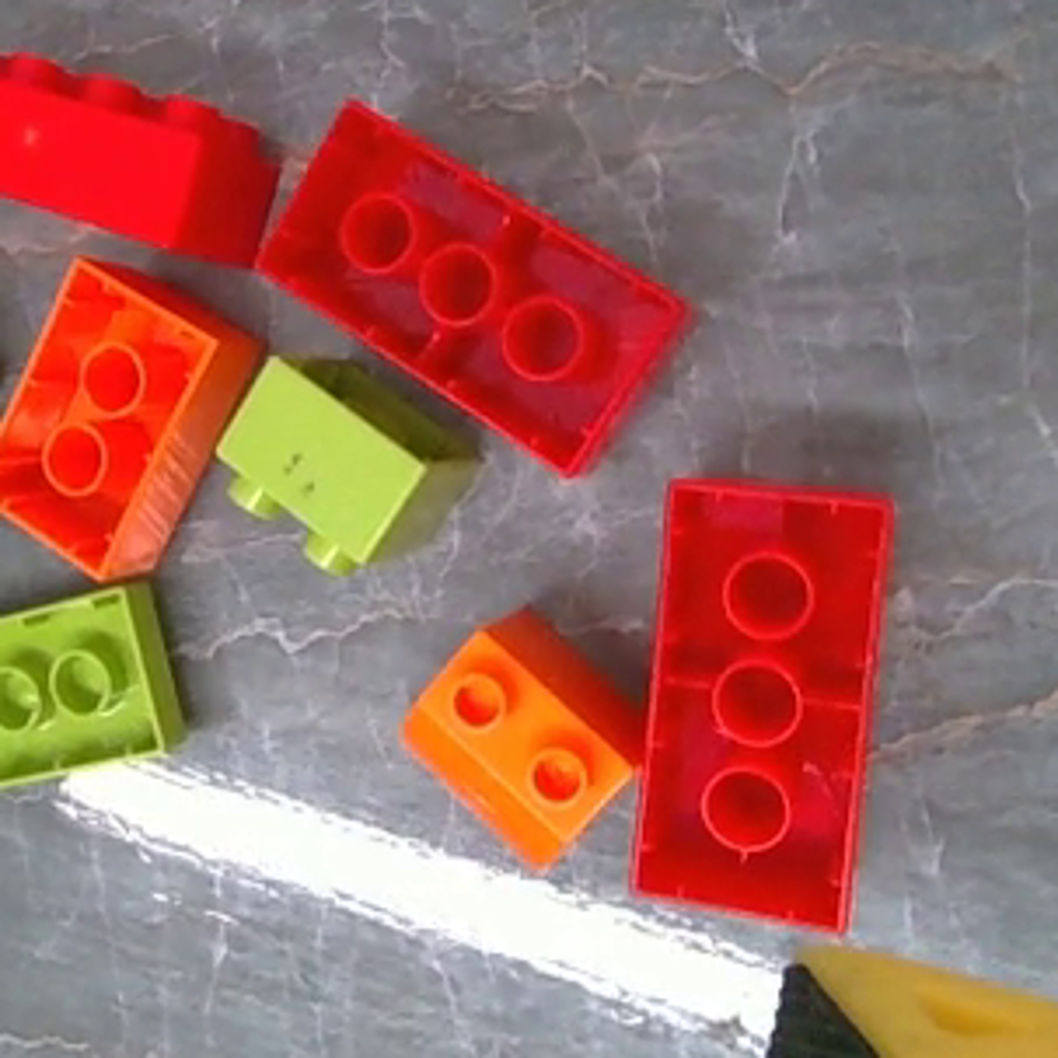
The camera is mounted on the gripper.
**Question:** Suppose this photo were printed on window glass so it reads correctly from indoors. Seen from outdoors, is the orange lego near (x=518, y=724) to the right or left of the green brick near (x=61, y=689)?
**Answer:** Left

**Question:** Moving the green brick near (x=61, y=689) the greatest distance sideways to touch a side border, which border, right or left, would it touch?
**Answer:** Right

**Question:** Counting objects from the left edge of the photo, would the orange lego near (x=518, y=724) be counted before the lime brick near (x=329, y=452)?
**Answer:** No

